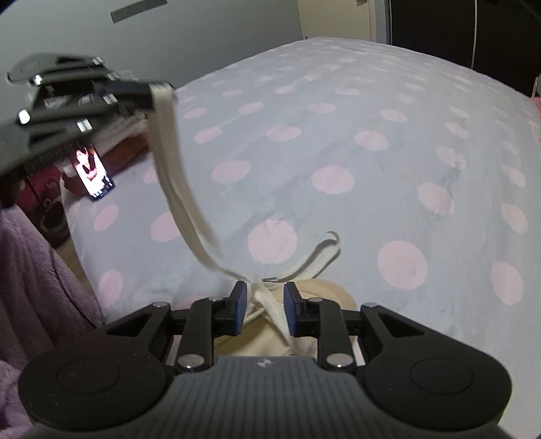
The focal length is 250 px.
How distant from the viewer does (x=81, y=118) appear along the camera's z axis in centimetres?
11.4

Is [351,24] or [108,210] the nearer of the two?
[108,210]

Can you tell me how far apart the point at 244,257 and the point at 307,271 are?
0.09m

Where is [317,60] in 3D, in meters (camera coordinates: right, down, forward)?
(0.220, -0.730, 0.909)

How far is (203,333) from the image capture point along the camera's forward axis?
7.2cm

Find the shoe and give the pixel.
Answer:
[257, 338]

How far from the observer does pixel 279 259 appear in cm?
33.1

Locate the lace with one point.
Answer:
[179,189]

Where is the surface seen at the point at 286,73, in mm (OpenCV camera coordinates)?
(72, -580, 821)

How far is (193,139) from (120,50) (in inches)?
55.61

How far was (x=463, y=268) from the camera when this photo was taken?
10.47 inches

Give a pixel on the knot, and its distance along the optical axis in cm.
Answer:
(262, 292), 22.2 cm

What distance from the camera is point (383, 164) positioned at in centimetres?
41.6

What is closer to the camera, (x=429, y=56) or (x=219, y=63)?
(x=429, y=56)

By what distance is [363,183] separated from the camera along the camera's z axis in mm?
393

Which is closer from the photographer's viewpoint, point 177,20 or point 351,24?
point 177,20

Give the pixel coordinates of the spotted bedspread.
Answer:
(389, 169)

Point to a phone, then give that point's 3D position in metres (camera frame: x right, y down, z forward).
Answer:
(95, 176), at (-0.425, -0.128, 0.510)

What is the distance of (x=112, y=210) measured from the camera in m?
0.47

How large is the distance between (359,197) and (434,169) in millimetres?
182

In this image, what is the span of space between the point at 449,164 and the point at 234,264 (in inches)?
17.49

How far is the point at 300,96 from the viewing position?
0.65 meters
